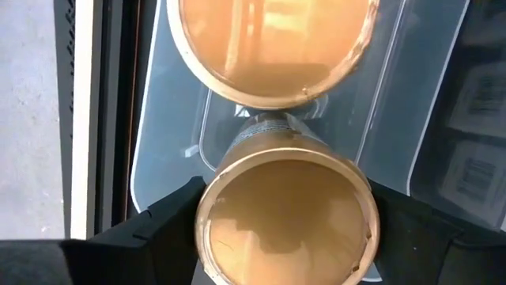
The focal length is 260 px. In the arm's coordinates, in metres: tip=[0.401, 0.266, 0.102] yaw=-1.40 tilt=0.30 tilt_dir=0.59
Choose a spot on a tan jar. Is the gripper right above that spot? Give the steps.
Tan jar: at (286, 214)
Where the gripper would land: (279, 189)
Offset right in the image ≈ 0.003 m
Offset up in the image ≈ 0.000 m
Image right, in the arm's axes = (cos(yaw), sin(yaw)) = (cos(-1.40), sin(-1.40)) = (0.170, -0.985)
Image up, in the arm's axes = (-sin(yaw), cos(yaw)) = (0.985, 0.170)
Move = offset right × image right + offset up × image up = 0.003 × (0.170, -0.985) + 0.000 × (0.985, 0.170) = (0.001, -0.003) m
Goal = tip + move = (0.401, 0.266) + (0.001, -0.003) = (0.402, 0.263) m
Distance to move = √(0.001² + (-0.003)²) = 0.003 m
Lined up (within 0.02 m)? 0.003 < 0.02, so yes
